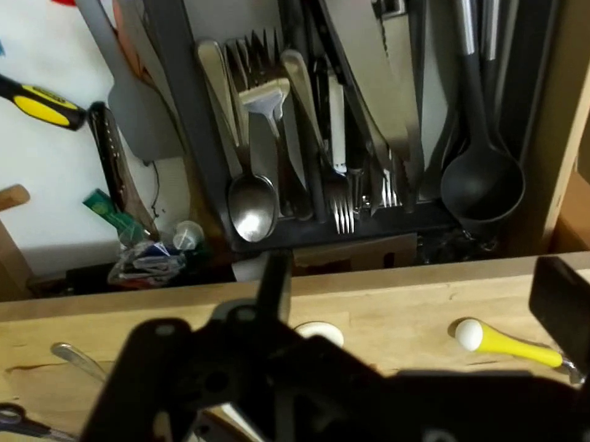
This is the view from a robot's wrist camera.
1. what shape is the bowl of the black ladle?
round
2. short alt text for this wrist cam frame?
Gripper above an open kitchen utensil drawer
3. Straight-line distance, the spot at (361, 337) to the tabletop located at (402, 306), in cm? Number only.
5.1
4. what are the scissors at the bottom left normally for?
cutting things like paper or packaging
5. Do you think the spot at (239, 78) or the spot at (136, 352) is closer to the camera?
spot at (136, 352)
